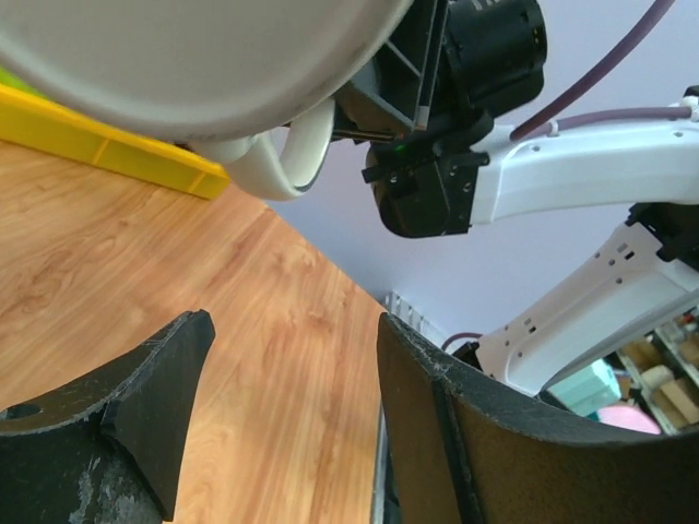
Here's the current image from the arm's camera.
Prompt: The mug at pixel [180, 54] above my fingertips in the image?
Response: Yes.

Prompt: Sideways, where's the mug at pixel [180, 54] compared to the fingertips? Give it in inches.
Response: Maybe 0.7 in to the left.

